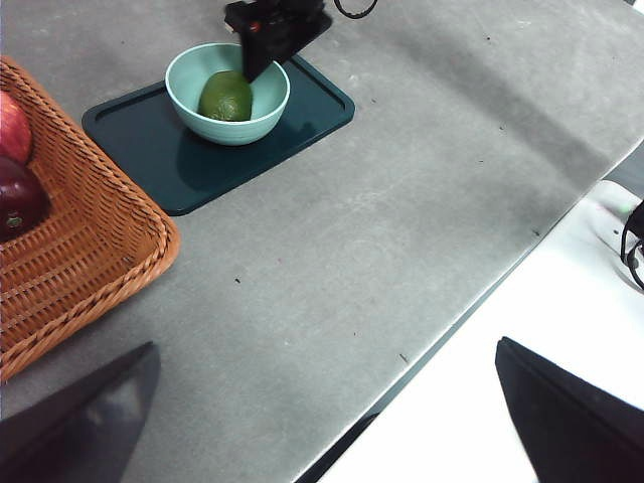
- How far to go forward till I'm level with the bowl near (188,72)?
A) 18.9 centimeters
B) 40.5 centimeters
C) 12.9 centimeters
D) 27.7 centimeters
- B
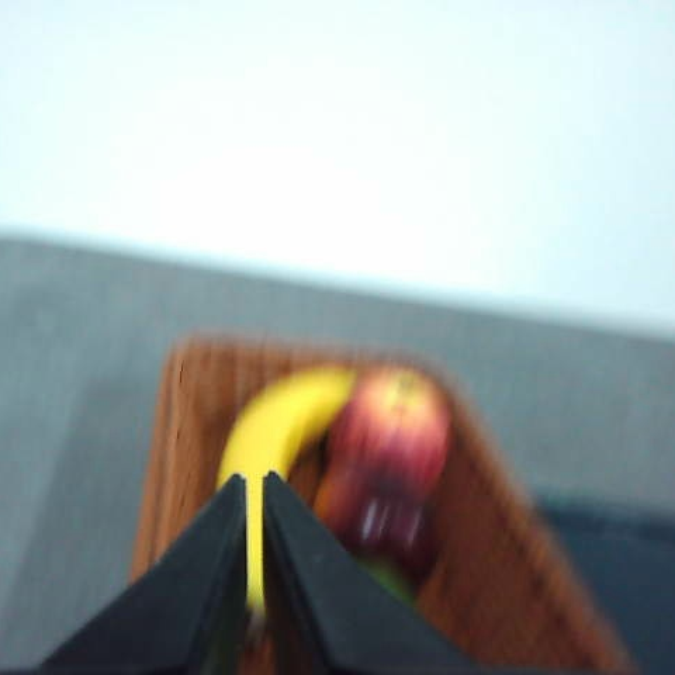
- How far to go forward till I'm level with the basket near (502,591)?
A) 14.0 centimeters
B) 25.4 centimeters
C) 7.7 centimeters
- A
